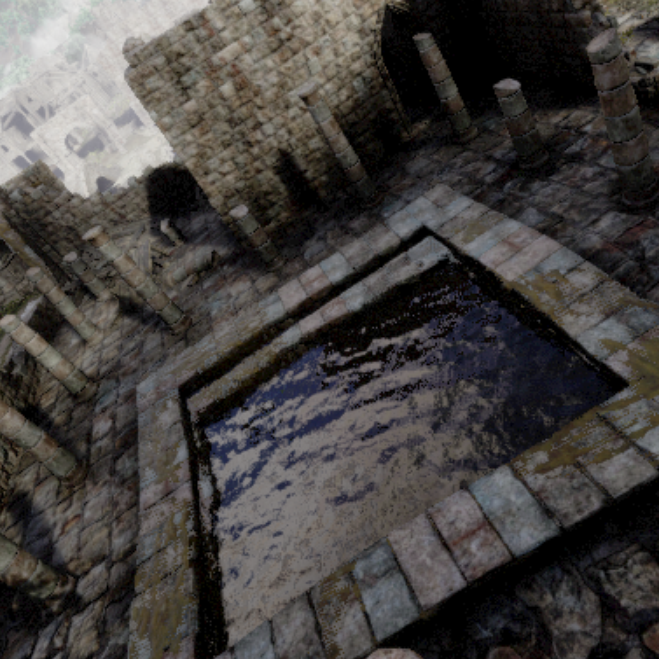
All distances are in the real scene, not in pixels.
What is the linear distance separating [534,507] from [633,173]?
664 centimetres

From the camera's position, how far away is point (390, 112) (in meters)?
18.4

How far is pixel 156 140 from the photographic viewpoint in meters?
58.8

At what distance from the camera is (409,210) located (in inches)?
575

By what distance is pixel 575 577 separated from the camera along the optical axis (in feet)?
22.8

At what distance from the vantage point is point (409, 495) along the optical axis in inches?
364

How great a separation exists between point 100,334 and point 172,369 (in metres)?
6.75

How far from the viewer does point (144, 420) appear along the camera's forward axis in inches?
548

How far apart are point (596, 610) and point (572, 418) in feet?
9.50

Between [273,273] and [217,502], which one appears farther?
[273,273]

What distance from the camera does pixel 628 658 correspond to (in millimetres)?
6202

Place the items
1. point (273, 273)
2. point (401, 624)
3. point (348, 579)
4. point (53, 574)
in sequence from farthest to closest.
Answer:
point (273, 273) → point (53, 574) → point (348, 579) → point (401, 624)

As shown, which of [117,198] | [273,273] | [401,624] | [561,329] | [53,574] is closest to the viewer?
[401,624]

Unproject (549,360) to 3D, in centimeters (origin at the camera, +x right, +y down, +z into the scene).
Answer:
(377, 50, 972)

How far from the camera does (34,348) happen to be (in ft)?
51.9

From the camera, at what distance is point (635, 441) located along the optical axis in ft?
24.2

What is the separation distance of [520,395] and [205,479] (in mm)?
6868

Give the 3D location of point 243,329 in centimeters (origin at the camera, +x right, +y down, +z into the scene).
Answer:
(-222, -6, 1445)

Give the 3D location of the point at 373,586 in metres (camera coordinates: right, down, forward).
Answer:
(0.58, 3.40, 7.80)

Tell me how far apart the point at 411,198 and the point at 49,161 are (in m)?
70.2

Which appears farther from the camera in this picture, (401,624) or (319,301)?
(319,301)

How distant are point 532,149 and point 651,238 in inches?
170

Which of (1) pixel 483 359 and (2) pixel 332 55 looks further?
(2) pixel 332 55
